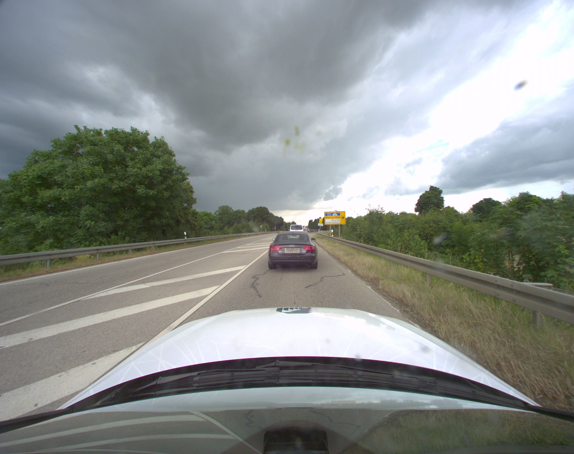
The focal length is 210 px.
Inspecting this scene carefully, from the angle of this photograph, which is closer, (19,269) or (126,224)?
(19,269)

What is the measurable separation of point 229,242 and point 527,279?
22542mm

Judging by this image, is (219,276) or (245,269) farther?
(245,269)

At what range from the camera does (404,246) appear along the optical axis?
10408mm

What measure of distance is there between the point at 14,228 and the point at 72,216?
8.23 ft

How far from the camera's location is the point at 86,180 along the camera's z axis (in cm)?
1343

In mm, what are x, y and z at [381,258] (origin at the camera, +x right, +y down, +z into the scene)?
(3232, 1144, 7635)

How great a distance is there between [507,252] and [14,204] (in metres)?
23.5

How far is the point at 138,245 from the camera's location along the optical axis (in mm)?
12897

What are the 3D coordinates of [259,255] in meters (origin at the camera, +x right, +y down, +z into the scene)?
(-1.76, 1.64, 11.89)

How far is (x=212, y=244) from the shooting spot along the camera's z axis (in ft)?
69.6

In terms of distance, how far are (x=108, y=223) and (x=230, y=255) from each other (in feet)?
29.1

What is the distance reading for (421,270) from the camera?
4.85 m

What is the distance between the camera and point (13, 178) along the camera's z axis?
46.2 feet

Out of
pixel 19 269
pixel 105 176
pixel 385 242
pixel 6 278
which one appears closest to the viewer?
pixel 6 278

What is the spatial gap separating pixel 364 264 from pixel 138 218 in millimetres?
17646

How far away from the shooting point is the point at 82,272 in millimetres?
7824

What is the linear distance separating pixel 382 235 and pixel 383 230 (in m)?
1.77

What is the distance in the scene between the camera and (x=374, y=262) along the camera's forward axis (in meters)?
7.53

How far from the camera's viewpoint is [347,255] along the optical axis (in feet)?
33.0

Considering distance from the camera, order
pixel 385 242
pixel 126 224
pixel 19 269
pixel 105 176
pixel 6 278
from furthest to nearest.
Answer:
pixel 126 224 > pixel 105 176 > pixel 385 242 > pixel 19 269 > pixel 6 278

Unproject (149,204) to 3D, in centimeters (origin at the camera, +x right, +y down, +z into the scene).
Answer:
(-1035, -153, 1567)

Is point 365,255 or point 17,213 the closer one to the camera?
point 365,255
